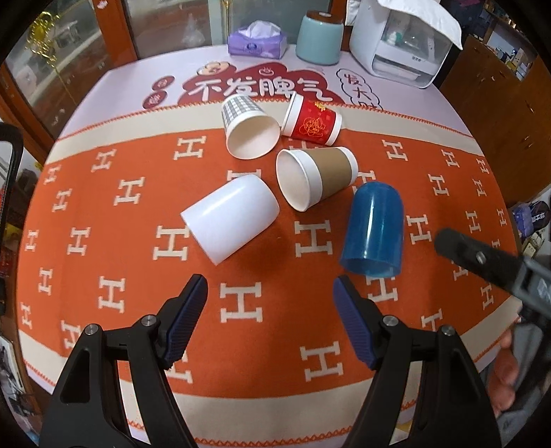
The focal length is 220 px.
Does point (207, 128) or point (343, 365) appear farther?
point (207, 128)

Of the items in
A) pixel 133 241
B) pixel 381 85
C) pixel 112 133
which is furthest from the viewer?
pixel 381 85

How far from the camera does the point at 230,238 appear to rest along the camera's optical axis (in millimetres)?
212

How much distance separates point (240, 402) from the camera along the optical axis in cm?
18.2

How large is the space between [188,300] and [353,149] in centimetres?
32.3

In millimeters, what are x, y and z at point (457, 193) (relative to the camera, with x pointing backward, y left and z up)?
(-314, -362, 57)

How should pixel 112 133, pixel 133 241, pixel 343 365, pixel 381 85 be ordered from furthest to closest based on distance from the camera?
pixel 381 85, pixel 112 133, pixel 133 241, pixel 343 365

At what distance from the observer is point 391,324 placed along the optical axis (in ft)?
0.233

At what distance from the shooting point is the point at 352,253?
0.212m

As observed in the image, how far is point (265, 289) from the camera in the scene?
23.5cm

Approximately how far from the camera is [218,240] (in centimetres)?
20.4

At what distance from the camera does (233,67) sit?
399 millimetres

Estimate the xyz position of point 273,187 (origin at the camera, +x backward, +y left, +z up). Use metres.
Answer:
(-0.283, 0.003, 0.048)

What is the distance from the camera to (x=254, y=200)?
0.714 feet

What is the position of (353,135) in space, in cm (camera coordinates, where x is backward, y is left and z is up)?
(-33.2, -13.5, 15.1)

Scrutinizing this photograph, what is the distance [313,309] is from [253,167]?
0.201 m

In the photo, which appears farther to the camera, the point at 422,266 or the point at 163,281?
the point at 422,266

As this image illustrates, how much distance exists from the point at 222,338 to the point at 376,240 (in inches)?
7.72

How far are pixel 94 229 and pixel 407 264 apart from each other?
0.456 m

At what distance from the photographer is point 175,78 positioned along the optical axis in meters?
0.378

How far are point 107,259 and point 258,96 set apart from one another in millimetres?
376

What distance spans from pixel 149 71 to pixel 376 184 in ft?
1.993
